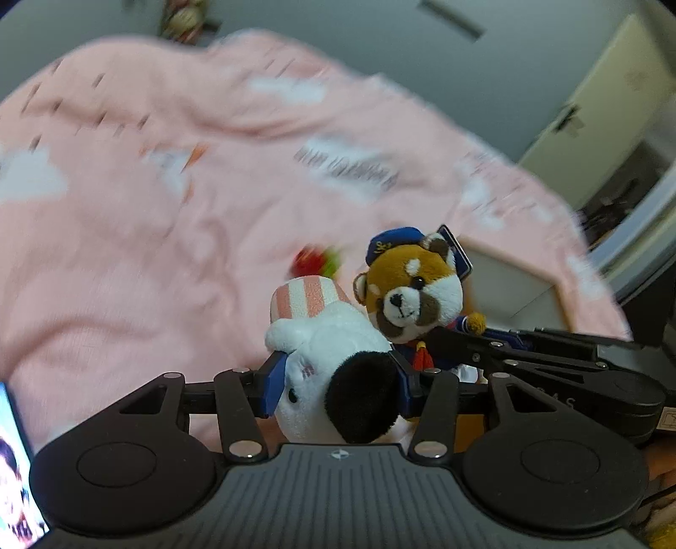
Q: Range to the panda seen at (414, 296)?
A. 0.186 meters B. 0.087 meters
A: A. 0.186 meters
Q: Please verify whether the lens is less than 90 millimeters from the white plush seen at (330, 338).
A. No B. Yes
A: A. No
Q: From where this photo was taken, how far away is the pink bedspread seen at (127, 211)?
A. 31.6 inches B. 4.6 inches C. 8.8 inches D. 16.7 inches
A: C. 8.8 inches
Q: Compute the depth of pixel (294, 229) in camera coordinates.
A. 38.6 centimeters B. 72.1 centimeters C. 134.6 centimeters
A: A. 38.6 centimeters
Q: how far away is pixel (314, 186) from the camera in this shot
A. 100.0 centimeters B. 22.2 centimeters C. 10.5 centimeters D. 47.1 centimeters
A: D. 47.1 centimeters
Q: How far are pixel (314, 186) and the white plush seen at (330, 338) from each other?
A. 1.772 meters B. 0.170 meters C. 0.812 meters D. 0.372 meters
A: D. 0.372 meters
